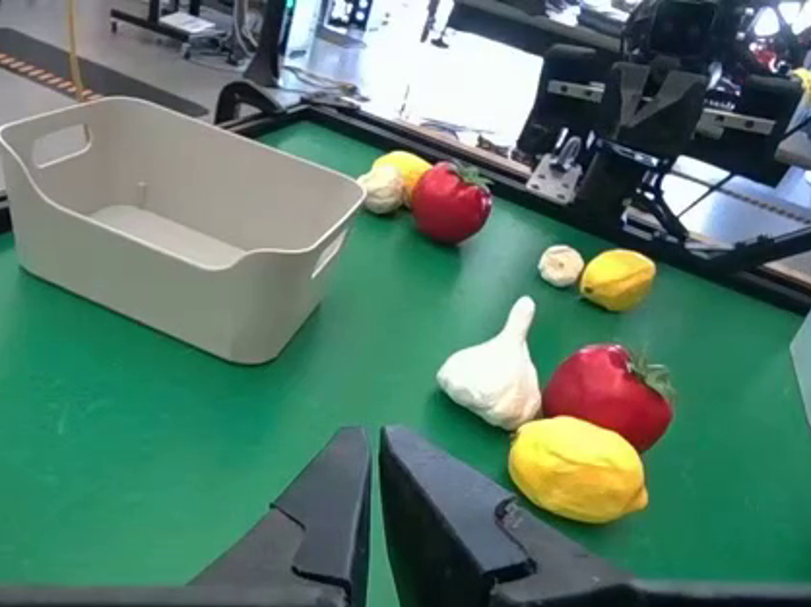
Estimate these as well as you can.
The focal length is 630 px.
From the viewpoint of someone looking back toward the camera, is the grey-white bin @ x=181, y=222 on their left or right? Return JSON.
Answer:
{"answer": "right"}
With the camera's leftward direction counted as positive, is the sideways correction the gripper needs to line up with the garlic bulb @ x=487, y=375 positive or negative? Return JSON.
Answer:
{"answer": "negative"}
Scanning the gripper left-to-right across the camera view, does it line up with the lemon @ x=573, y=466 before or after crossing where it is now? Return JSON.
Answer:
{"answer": "after"}
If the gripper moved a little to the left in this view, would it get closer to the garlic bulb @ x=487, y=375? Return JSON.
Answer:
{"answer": "no"}
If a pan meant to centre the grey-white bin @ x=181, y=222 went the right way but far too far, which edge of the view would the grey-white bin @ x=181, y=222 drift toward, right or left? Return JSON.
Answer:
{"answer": "right"}
